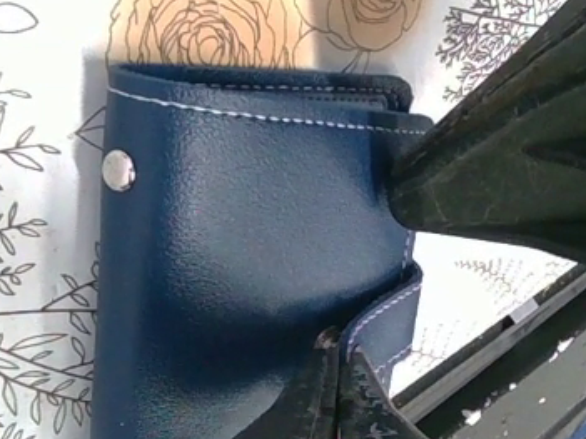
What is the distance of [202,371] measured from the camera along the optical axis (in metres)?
0.137

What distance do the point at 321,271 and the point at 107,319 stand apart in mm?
44

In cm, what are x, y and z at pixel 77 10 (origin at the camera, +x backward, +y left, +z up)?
(-11.9, 3.4, 3.3)

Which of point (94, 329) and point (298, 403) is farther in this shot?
point (94, 329)

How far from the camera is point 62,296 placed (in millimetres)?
133

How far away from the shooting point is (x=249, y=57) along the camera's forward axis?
0.460ft

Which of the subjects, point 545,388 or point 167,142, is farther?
point 545,388

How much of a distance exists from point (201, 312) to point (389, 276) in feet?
0.161

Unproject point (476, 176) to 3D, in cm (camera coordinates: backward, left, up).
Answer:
(-13.4, -3.5, 0.8)

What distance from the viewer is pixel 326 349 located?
0.142m

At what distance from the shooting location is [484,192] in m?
0.137

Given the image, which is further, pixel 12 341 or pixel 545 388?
pixel 545 388

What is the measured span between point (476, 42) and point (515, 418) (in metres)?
0.149

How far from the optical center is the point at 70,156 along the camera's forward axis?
0.126 meters

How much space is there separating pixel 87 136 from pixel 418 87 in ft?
0.261

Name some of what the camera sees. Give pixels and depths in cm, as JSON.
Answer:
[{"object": "holder", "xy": [219, 267], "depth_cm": 13.3}]

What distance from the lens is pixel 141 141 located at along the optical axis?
0.122m

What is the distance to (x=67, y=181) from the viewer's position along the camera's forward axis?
0.416ft
